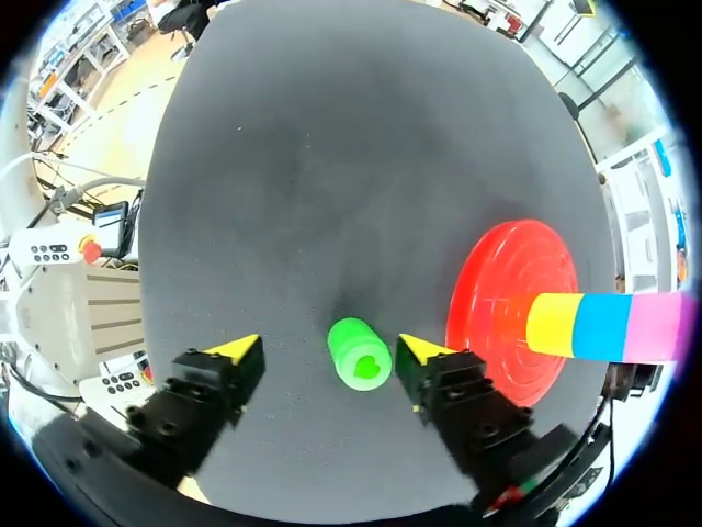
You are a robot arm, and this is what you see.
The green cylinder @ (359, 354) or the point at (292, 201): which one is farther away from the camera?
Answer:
The point at (292, 201)
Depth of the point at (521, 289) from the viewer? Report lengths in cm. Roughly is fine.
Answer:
12 centimeters
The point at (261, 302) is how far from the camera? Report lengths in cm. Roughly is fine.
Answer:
14 centimeters
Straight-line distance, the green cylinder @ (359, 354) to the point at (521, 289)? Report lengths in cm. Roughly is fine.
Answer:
13 centimeters
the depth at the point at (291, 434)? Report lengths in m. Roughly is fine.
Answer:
0.13 meters
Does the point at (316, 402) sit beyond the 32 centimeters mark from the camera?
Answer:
Nope
